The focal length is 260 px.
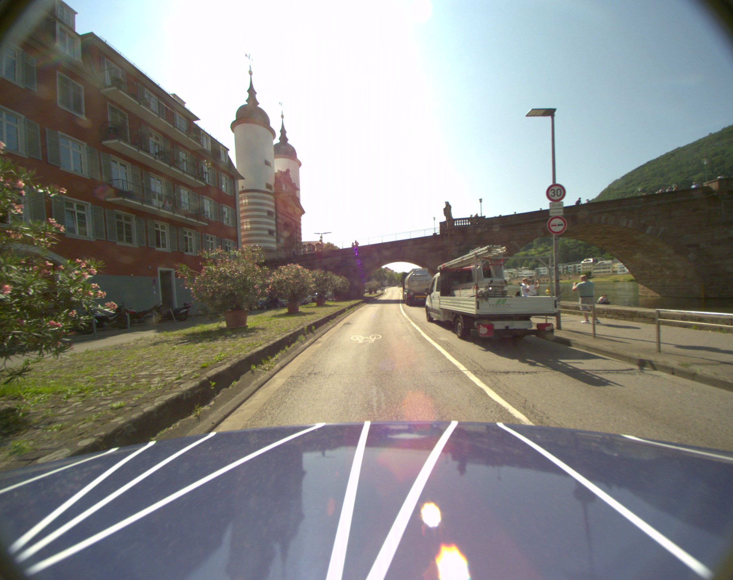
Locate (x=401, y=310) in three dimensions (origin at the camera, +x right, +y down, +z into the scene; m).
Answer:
(2.72, 1.42, 20.92)

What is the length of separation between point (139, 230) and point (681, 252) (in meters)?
52.4

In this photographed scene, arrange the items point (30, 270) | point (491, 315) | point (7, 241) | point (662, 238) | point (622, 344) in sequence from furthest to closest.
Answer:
point (662, 238) > point (622, 344) > point (491, 315) > point (30, 270) > point (7, 241)

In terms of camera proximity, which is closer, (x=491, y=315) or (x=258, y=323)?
(x=491, y=315)

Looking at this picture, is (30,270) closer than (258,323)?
Yes

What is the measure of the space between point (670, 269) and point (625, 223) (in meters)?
8.87

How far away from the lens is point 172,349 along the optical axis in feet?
20.9

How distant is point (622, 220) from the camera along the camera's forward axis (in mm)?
29279

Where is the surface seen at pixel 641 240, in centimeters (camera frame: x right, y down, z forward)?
(3260, -617, 3067)

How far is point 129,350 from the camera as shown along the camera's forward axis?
21.2ft

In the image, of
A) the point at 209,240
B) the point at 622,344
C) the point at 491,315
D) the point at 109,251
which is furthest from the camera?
the point at 209,240

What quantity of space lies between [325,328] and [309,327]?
6.01 ft

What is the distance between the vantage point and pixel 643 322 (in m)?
8.55

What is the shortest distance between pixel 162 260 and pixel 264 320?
14.4m

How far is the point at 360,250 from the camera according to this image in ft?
112

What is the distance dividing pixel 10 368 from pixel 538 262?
27.9 ft

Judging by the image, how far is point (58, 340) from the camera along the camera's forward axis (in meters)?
3.10

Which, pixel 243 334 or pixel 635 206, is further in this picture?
pixel 635 206

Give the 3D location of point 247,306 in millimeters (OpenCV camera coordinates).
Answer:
(-4041, 442, 8667)

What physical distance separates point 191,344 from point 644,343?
38.6 ft

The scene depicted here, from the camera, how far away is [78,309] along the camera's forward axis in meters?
2.87

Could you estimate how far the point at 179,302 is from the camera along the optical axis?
21.7 metres

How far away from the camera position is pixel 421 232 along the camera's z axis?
32.9 meters
